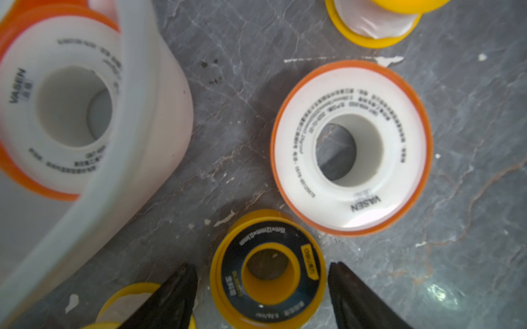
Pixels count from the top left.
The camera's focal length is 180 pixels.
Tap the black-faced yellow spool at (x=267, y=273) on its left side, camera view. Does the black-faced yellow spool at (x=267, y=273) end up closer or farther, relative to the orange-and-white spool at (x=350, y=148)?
closer
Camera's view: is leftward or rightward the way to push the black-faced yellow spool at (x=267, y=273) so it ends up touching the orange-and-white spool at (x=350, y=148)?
rightward
